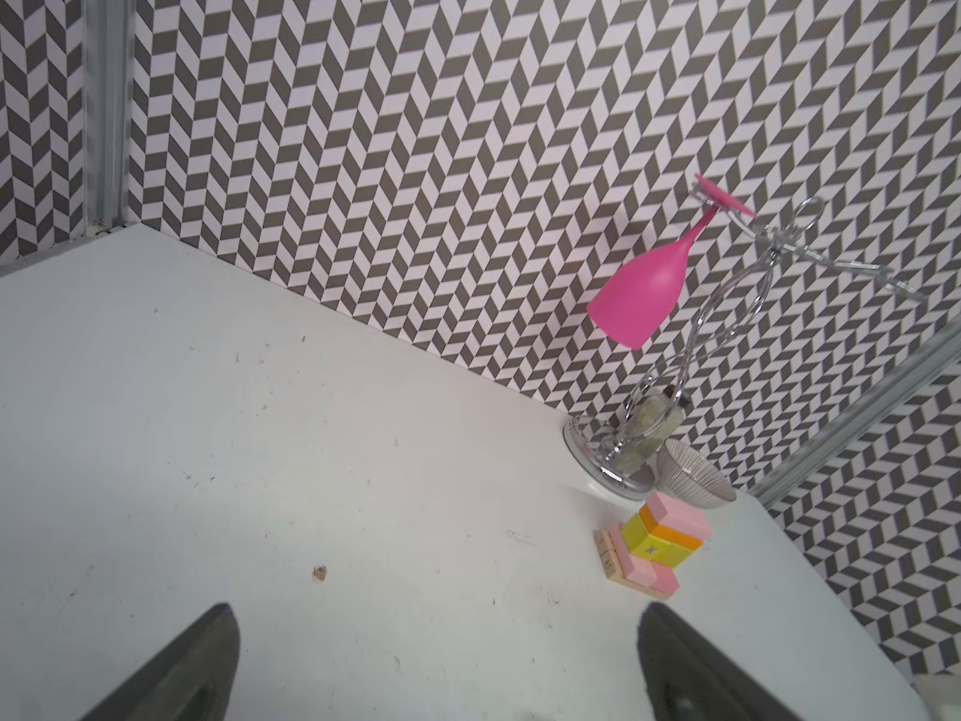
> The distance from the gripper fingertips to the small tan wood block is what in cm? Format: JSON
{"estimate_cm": 39.9}
